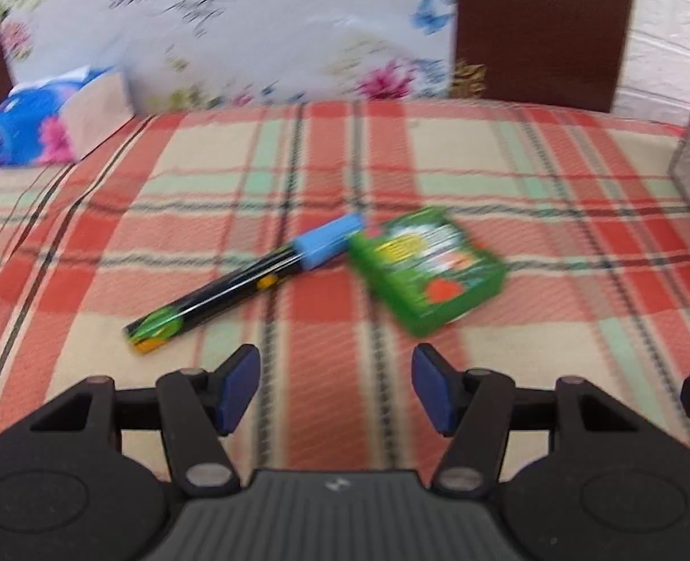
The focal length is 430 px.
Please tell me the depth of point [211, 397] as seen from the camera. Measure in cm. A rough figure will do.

10

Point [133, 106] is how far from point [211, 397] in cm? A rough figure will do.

41

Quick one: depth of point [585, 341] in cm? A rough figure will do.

20

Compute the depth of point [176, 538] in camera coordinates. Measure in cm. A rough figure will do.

5

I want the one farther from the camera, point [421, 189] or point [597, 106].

point [597, 106]

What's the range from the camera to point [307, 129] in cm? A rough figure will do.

34

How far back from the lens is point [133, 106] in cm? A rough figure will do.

39

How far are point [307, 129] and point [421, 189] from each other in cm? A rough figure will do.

12

